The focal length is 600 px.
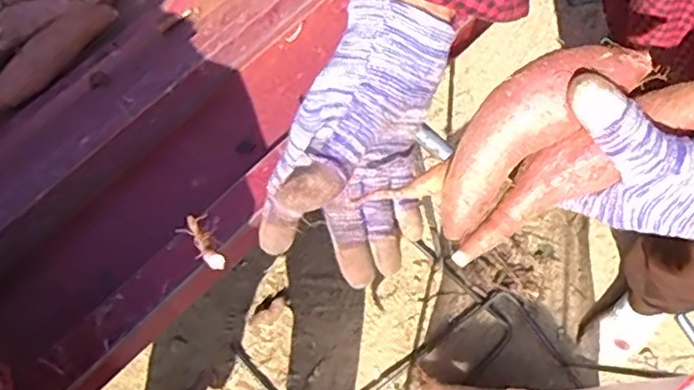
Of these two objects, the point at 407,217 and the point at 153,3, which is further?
the point at 153,3

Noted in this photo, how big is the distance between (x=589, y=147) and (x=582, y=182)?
18 millimetres

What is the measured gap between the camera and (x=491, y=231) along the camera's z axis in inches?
11.90

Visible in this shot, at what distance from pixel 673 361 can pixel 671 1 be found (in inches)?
35.35

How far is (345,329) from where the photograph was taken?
1268 mm

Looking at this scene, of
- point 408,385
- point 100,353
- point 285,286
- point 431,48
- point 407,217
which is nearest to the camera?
point 431,48

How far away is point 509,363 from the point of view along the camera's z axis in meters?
1.16

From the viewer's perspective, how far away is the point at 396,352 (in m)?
1.21

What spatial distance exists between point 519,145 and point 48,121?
1.775ft

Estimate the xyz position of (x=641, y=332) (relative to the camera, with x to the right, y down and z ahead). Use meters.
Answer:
(0.568, 0.267, 1.082)

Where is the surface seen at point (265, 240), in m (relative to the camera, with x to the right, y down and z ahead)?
(-0.045, 0.027, 0.368)

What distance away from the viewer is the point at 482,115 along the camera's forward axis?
0.29 m

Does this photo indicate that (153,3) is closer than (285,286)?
Yes

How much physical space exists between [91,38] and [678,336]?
1.07 m

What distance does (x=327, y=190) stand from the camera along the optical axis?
0.29 meters

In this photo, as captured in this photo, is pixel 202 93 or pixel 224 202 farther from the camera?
pixel 202 93

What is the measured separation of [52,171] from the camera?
61.2 cm

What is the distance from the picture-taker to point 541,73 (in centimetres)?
27.7

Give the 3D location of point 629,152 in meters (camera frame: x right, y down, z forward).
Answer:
(0.133, -0.020, 0.265)

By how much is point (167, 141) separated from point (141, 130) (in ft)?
0.11

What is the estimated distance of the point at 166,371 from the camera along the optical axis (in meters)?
1.27

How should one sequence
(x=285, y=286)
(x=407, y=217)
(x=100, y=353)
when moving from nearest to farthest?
(x=407, y=217), (x=100, y=353), (x=285, y=286)

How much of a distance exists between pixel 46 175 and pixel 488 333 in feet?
2.78
